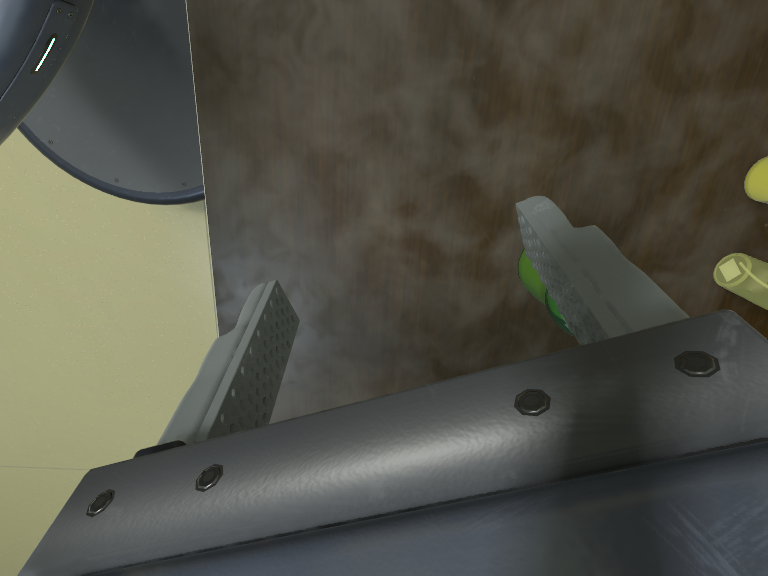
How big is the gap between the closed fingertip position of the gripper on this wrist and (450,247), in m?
0.246

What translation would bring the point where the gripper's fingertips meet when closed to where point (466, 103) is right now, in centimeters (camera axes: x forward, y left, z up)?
(19.3, -6.1, 14.0)

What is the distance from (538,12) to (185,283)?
1.126m

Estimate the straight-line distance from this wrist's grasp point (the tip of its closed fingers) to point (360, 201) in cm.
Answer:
23.4

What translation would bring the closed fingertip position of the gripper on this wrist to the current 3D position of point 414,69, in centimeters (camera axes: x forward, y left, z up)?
(18.4, -1.8, 16.2)

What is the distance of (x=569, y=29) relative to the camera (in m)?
0.330

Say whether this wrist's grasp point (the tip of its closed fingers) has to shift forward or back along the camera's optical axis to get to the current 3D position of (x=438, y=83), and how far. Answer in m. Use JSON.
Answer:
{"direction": "forward", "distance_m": 0.188}

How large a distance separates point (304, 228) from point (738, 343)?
35.6 cm

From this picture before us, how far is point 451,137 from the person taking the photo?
1.177 ft

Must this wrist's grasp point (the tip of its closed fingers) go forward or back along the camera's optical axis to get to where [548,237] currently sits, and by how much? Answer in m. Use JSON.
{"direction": "back", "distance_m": 0.038}

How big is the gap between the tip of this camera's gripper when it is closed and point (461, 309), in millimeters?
272

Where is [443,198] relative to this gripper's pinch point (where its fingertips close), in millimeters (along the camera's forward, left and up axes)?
(222, -46, 70)

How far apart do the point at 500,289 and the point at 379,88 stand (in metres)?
0.206

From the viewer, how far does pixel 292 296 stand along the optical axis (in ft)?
1.352

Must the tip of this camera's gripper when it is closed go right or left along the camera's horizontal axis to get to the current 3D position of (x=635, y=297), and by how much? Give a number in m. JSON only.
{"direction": "right", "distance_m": 0.045}

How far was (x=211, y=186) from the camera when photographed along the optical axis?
0.373 m

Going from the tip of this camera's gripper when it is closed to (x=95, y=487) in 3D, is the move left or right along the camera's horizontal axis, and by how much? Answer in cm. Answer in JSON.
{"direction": "left", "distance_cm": 5.6}

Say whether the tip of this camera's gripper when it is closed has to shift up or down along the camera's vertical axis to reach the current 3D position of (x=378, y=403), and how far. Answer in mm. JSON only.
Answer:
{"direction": "down", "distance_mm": 26}

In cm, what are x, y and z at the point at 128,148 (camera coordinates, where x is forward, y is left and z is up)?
(83.3, 48.8, 26.6)

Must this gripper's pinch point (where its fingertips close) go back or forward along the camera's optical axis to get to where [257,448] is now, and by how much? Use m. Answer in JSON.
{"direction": "back", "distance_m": 0.086}
